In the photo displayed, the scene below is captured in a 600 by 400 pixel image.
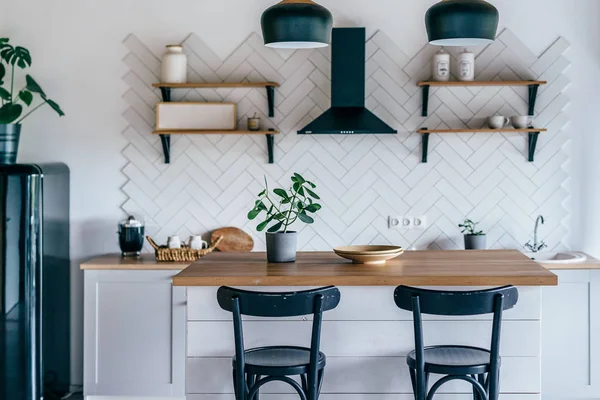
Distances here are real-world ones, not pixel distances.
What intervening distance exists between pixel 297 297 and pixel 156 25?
297 centimetres

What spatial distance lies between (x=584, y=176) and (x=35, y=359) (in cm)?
378

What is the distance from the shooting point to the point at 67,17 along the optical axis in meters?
5.24

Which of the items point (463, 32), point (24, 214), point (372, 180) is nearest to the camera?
point (463, 32)

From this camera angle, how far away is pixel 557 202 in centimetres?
518

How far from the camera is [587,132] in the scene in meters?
5.16

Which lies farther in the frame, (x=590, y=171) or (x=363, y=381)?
(x=590, y=171)

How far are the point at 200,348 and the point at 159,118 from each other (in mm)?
2232

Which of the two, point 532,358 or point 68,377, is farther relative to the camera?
point 68,377

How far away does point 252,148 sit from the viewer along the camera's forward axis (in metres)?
5.24

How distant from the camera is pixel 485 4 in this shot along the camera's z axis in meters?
3.17

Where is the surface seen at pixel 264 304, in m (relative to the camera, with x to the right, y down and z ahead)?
(-0.14, 0.41, 2.92)

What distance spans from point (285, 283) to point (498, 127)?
96.7 inches

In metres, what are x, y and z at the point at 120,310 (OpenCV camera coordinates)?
(-1.15, 0.71, 4.82)

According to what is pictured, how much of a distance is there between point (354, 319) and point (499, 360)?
64 cm

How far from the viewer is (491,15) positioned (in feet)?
10.4

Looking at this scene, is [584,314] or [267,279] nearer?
[267,279]

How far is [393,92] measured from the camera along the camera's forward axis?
5195 millimetres

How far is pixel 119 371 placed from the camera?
482 cm

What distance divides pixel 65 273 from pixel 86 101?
1205 mm

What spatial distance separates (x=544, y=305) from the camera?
4.71 metres

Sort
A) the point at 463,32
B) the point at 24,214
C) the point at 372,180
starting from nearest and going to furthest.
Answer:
the point at 463,32, the point at 24,214, the point at 372,180

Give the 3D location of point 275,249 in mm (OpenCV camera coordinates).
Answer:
(-115, 233, 3525)
